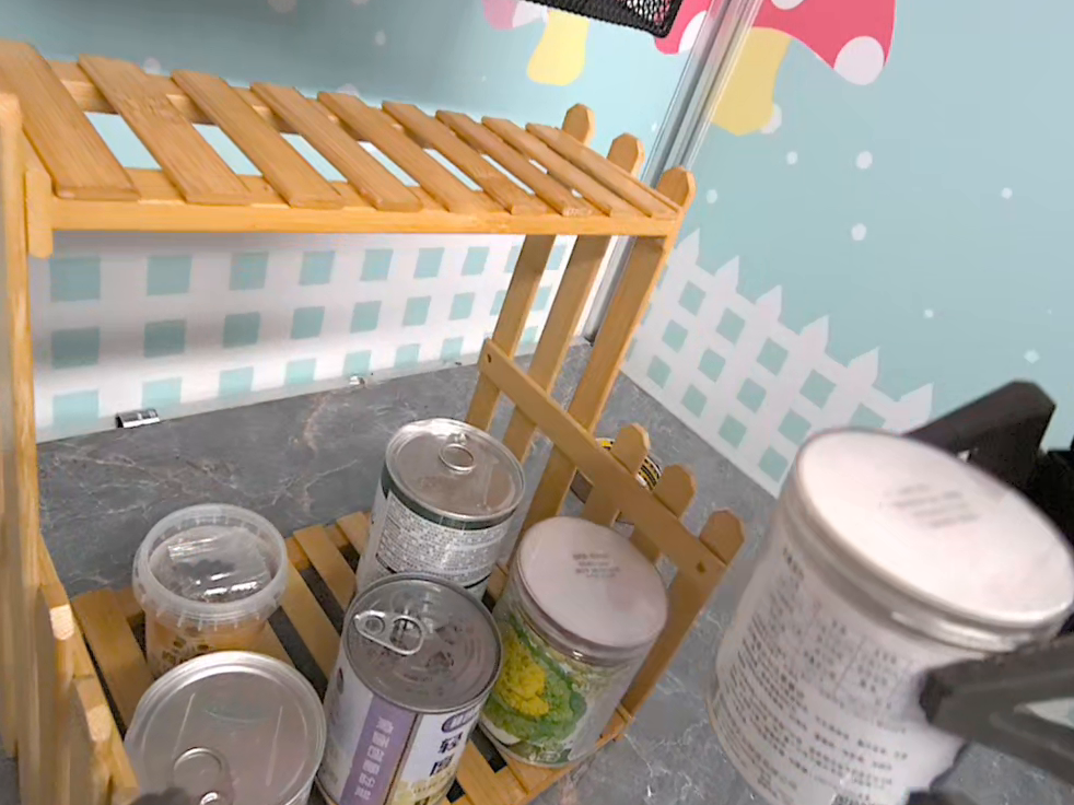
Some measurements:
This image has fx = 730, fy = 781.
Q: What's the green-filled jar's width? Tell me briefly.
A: The true width of the green-filled jar is 0.074 m.
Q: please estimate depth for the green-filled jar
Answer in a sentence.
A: The green-filled jar appears at a camera distance of 0.363 m.
